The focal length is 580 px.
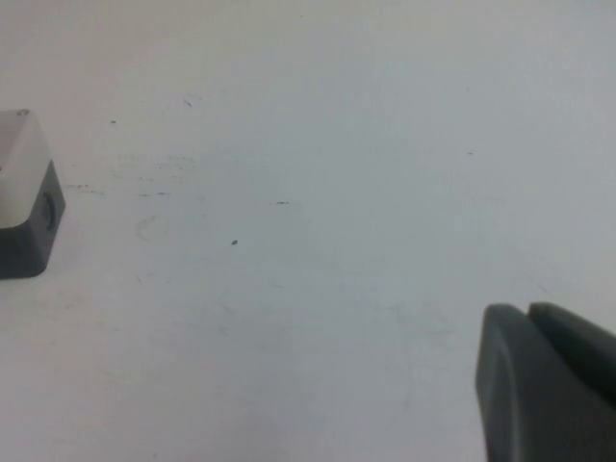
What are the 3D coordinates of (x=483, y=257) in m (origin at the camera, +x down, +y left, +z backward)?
(0.011, -0.099, -0.316)

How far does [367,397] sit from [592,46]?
43.2 cm

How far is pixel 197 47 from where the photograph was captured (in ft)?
1.75

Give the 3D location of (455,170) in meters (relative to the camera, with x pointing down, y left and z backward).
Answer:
(-0.043, -0.101, -0.378)

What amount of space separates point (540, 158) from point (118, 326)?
0.28m

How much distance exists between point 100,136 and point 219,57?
0.15m

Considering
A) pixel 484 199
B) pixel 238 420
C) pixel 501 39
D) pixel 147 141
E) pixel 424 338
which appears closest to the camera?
pixel 238 420

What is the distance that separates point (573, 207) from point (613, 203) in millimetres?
25

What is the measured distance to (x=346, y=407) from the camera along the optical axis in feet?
0.81

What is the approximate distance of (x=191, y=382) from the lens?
0.26 metres

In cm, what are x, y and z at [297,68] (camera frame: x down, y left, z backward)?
(-14.5, 0.2, -50.0)

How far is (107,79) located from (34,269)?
0.23 metres

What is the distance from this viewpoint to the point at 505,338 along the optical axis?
0.10 metres

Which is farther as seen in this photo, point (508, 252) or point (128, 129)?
point (128, 129)

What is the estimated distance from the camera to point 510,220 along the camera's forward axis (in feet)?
1.11

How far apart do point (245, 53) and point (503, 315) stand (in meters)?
0.46

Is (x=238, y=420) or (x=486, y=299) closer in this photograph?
(x=238, y=420)

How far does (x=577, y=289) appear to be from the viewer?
0.973ft

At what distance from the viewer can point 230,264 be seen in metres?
0.32

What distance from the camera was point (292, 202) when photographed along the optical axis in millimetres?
357

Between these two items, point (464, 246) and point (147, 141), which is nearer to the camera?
point (464, 246)

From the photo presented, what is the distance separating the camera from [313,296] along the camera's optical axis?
29.6cm

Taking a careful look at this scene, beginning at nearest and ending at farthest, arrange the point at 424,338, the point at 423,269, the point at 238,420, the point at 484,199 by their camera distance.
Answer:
the point at 238,420
the point at 424,338
the point at 423,269
the point at 484,199
